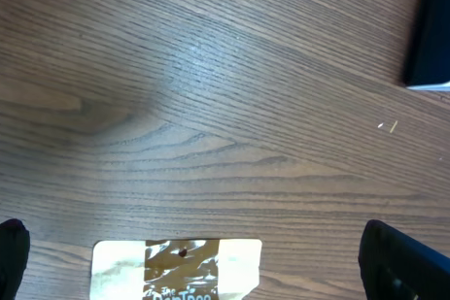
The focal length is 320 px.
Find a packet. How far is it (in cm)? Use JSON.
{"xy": [178, 269], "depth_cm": 29.5}
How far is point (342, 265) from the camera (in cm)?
34.6
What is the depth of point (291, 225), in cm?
31.6
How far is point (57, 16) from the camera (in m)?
0.223
